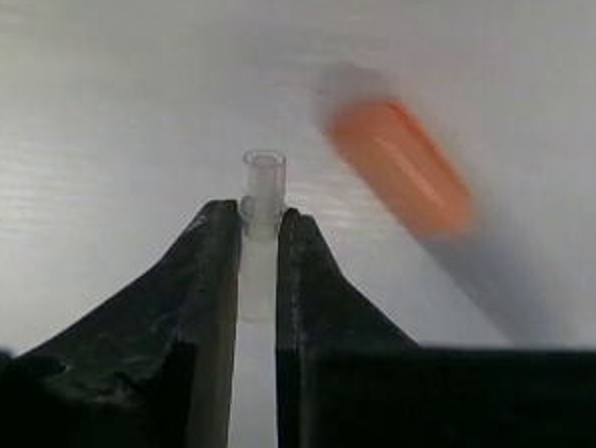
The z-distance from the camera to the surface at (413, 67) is 22.4 centimetres.
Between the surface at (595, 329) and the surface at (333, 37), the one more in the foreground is the surface at (333, 37).
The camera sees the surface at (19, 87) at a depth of 20.0 centimetres.
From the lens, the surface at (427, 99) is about 22.9 centimetres away.
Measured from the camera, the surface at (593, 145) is 24.9 centimetres away.
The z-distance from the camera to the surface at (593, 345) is 28.3 centimetres.
